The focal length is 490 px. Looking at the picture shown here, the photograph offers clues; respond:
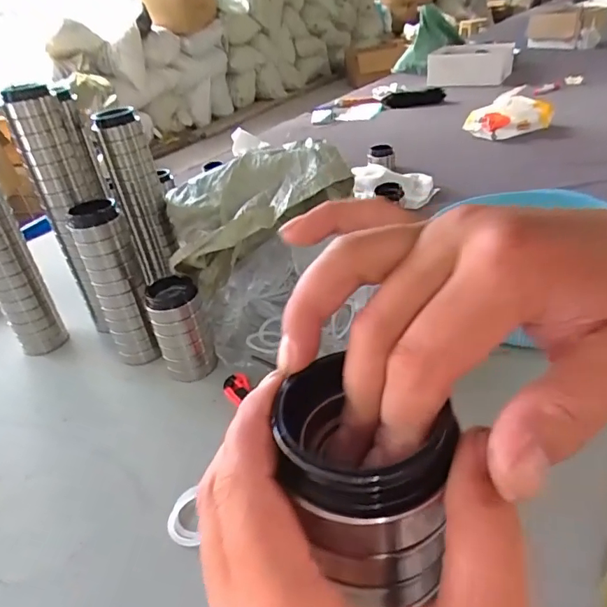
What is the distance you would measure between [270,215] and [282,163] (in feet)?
0.286

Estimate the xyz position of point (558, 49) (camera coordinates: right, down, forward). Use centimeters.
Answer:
(121.7, -121.4, 232.1)

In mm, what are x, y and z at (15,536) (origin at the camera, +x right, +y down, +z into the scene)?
(-286, 231, 482)

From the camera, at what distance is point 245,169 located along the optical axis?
687mm

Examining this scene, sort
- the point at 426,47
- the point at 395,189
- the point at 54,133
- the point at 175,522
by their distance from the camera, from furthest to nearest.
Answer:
1. the point at 426,47
2. the point at 395,189
3. the point at 54,133
4. the point at 175,522

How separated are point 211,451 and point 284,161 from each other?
381 millimetres

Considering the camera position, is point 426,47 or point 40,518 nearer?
point 40,518

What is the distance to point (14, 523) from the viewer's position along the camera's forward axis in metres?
0.495

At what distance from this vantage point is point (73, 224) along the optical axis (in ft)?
1.954

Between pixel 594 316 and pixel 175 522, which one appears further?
pixel 175 522

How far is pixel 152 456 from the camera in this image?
1.772ft

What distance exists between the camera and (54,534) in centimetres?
48.0

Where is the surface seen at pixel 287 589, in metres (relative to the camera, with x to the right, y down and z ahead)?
(-0.004, 0.076, 0.129)

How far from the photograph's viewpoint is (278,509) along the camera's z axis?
0.472 feet

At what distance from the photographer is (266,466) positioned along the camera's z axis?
0.497ft

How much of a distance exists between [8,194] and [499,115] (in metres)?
1.279

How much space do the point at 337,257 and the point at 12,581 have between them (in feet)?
1.539

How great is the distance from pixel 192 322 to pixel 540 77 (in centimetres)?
226.2

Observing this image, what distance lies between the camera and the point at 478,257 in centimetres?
15.6

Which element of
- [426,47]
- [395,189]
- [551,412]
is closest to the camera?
[551,412]

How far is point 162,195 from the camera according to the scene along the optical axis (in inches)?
31.23

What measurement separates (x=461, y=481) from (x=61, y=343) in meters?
0.766

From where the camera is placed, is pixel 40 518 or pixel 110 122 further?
pixel 110 122
